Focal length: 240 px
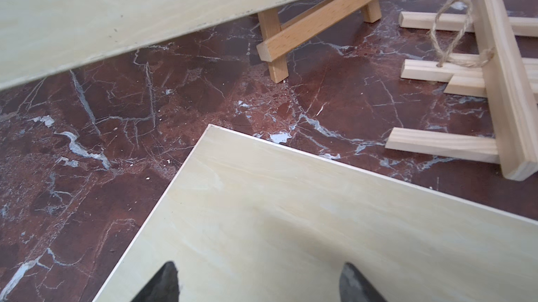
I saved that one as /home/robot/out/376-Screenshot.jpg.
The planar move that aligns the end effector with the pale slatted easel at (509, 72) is 20 cm to the right and 5 cm up.
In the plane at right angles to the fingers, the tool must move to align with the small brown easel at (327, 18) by 7 cm to the right and 8 cm up.
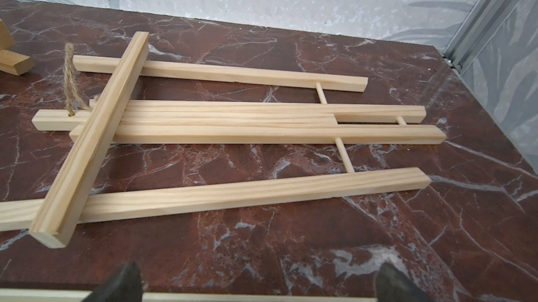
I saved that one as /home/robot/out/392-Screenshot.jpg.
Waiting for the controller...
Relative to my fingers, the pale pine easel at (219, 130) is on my left.
